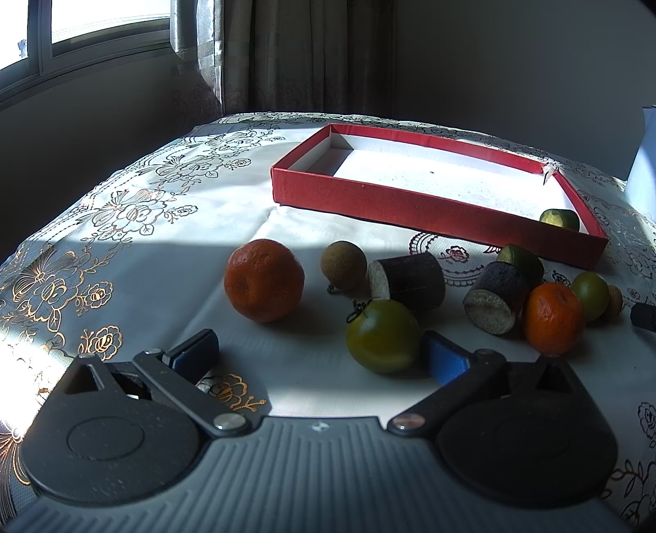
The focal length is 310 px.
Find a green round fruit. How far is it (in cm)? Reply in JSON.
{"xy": [383, 337], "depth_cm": 12.7}
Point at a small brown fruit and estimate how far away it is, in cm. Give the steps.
Position in the image: (342, 260)
Edges: (326, 247), (360, 281)
Size in the image = √((360 − 326)² + (281 − 247)²) = 48 px
Real size ≈ 2.9 cm
Depth = focal length × real size / size in the image = 310 × 2.9 / 48 = 18.7 cm
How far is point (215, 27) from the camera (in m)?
0.523
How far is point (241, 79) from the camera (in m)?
0.628
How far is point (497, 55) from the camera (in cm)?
86.5
